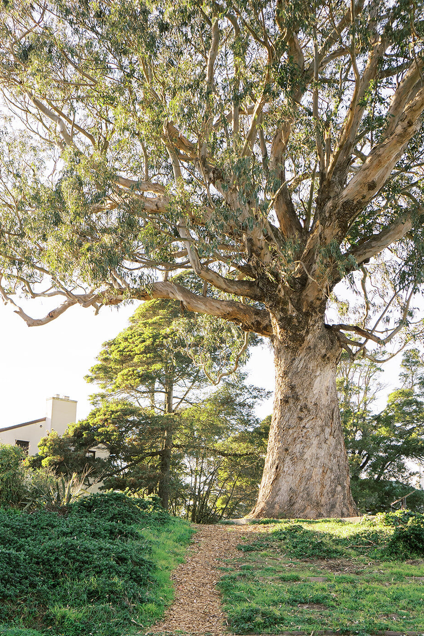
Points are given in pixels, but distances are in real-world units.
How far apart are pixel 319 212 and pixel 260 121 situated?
7.67 ft

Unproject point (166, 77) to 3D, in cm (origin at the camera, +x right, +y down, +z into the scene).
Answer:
(-95, -501, 1192)

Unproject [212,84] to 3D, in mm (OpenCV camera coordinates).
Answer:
(18, -4713, 11555)

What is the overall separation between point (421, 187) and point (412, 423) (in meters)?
13.3

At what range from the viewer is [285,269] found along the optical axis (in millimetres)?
12367

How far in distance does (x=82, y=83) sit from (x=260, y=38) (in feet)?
17.2

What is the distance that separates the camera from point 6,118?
656 inches

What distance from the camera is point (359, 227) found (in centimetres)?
1466

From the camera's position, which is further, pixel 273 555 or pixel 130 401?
pixel 130 401

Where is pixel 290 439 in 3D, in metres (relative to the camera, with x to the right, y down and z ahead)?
(1.71, 2.66, 12.58)

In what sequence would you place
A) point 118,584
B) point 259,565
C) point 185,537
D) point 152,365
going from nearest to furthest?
point 118,584, point 259,565, point 185,537, point 152,365

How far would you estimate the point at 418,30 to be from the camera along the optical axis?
33.9 feet

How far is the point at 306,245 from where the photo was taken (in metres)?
13.1

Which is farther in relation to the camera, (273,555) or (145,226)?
(145,226)

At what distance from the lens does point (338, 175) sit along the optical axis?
12.6 metres

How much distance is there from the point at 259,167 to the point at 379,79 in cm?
394

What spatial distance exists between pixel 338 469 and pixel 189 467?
11.4 metres

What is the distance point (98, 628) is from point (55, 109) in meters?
13.3

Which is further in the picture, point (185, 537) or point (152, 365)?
point (152, 365)

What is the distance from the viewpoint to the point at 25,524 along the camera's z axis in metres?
7.68

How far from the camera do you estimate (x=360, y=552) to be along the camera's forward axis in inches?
341

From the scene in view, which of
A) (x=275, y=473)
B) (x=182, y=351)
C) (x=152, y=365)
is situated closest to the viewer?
(x=275, y=473)

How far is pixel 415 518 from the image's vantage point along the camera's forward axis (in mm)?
8757
